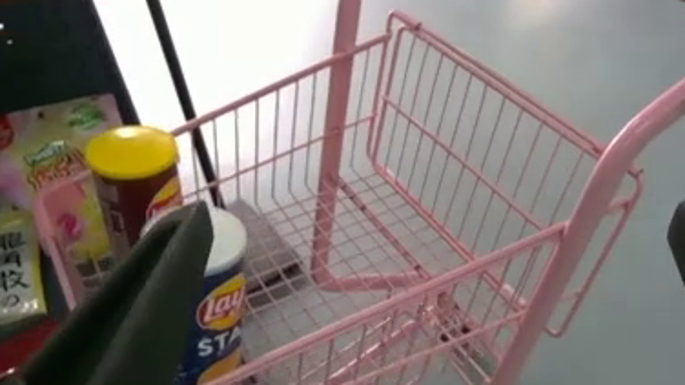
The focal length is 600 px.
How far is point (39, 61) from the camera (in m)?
0.848
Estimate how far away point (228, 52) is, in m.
2.178
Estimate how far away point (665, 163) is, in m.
1.677
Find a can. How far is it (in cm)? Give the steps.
Pixel: (132, 152)
Edge pixels: (98, 199), (177, 177)
Apparent span = sqrt((177 - 98)^2 + (199 - 177)^2) = 82 px
True span ≈ 6.2 cm
Distance = focal length * true span / apparent span = 600 * 6.2 / 82 = 45.4 cm
